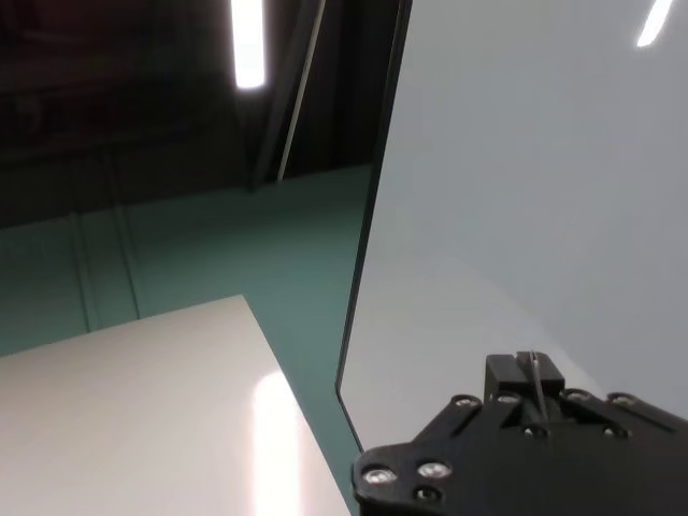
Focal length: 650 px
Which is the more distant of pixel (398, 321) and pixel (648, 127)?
pixel (398, 321)
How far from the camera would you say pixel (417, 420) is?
0.638 m
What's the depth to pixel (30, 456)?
1.245 m
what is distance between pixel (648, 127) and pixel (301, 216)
1.691 m
